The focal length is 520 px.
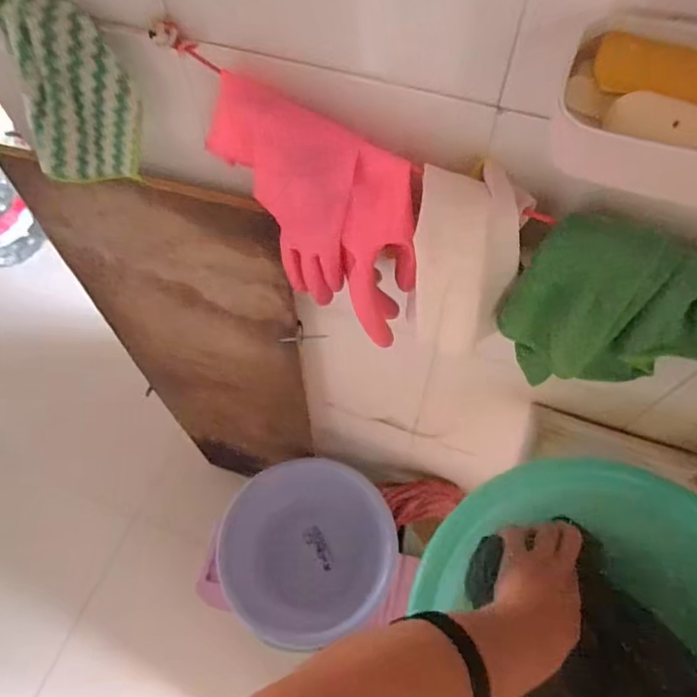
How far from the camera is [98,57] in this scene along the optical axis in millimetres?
400

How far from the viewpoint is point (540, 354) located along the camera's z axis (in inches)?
17.04

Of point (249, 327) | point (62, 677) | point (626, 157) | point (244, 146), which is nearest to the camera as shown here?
point (626, 157)

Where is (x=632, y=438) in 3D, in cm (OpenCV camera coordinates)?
(34.6, 11.1, 63.8)

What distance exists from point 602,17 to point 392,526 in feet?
2.793

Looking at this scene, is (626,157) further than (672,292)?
No

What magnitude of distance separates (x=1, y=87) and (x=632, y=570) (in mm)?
795

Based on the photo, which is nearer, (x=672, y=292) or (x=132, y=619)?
(x=672, y=292)

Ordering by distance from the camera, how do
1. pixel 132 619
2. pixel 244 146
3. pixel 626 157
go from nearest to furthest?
pixel 626 157 < pixel 244 146 < pixel 132 619

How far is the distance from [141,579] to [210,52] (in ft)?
5.062

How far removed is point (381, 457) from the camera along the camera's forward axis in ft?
3.396

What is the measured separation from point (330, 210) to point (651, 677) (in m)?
0.534

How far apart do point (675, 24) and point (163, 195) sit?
433 mm

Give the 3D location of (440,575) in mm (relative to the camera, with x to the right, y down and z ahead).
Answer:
(86, 212, 487)

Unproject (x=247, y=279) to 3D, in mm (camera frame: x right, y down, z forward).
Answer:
(-117, -80, 608)

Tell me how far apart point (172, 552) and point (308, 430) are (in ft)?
3.434

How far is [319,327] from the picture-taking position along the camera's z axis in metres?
0.846

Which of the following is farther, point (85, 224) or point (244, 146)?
point (85, 224)

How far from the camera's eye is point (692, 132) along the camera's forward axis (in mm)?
242

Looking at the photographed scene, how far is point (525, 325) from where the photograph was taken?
0.422 metres

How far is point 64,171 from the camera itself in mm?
437

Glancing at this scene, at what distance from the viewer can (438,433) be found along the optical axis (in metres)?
0.896

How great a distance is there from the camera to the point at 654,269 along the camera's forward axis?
1.169 ft
